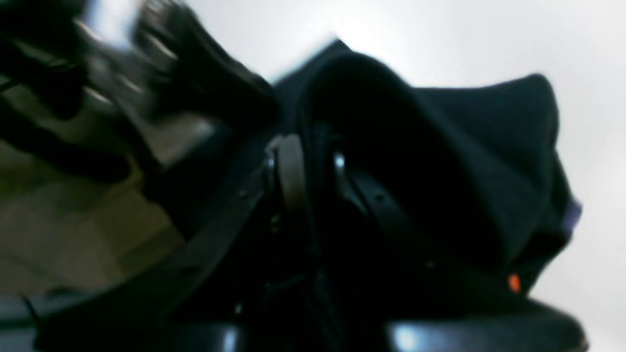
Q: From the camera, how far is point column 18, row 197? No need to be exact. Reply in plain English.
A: About 974 mm.
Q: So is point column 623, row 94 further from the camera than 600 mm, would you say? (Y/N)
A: N
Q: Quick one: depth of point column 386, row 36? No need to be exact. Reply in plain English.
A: The camera is 255 mm from point column 386, row 36.
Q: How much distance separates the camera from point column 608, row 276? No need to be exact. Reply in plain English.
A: That's 202 mm.
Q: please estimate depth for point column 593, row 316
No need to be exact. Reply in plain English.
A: It's about 195 mm away.
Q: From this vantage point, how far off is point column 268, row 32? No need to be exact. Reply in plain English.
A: That's 254 mm.
